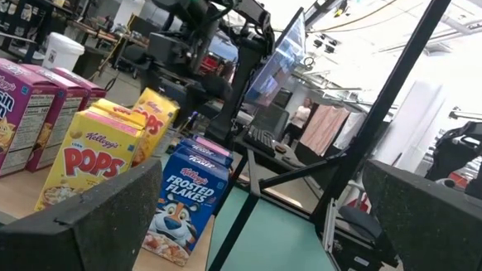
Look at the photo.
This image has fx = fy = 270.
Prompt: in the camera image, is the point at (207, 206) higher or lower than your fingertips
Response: Lower.

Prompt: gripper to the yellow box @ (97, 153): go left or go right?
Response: Left.

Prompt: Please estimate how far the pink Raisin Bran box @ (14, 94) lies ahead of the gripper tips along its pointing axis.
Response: 17.8 centimetres.

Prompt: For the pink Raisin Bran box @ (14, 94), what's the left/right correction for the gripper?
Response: Left by 25.0 centimetres.

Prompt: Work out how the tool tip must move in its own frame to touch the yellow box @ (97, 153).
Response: Left by 15.9 centimetres / down by 6.8 centimetres / forward by 15.3 centimetres.

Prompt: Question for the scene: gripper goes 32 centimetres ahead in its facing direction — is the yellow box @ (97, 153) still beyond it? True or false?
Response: False.

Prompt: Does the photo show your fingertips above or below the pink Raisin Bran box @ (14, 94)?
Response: Below.

